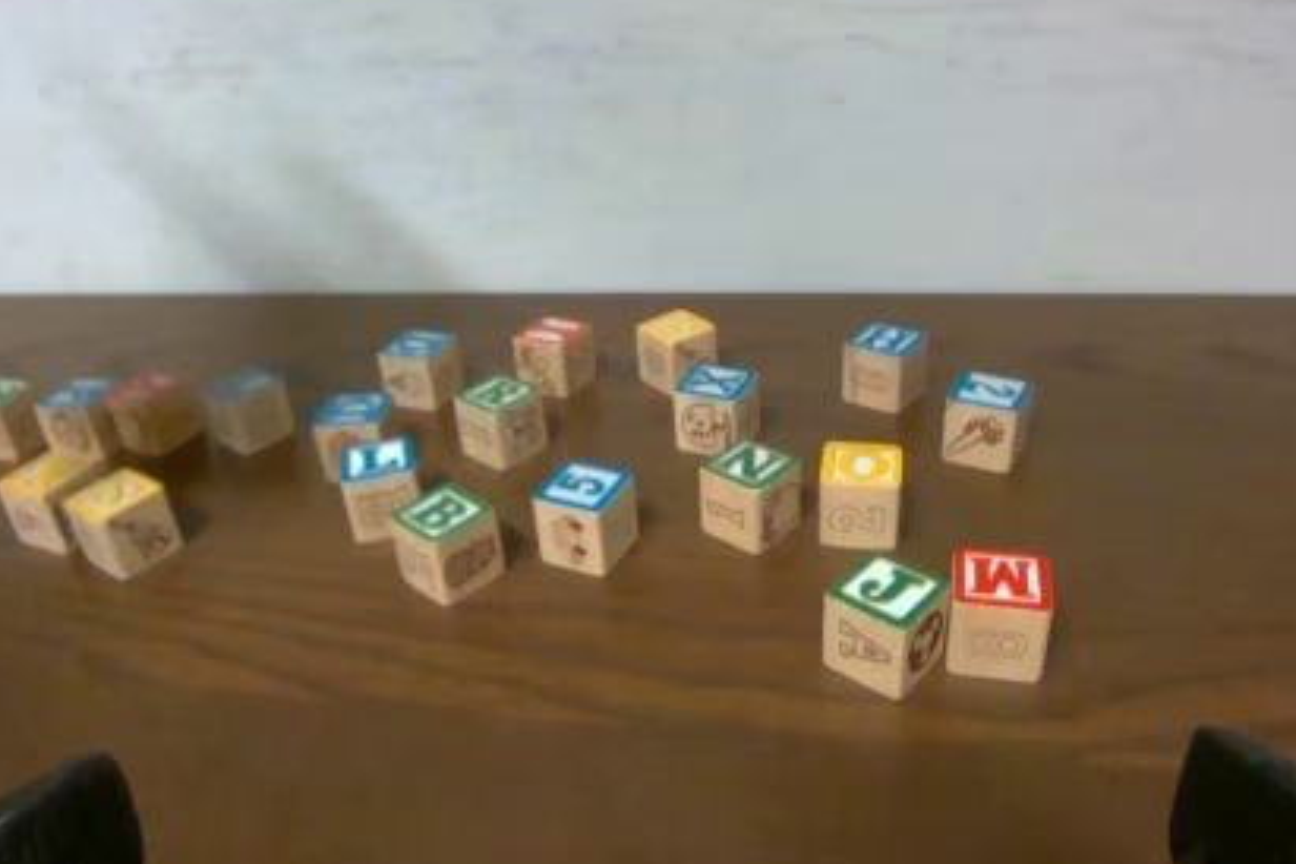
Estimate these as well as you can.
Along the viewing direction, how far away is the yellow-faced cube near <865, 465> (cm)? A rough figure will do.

Looking through the camera, the yellow-faced cube near <865, 465> is about 39 cm away.

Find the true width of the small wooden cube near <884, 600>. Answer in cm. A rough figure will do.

The small wooden cube near <884, 600> measures 4 cm across.

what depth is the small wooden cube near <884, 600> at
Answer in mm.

Relative to the camera, the small wooden cube near <884, 600> sits at a depth of 324 mm.

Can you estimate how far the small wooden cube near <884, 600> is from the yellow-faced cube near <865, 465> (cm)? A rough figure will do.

Measured in 3D, the distance from the yellow-faced cube near <865, 465> to the small wooden cube near <884, 600> is 8 cm.

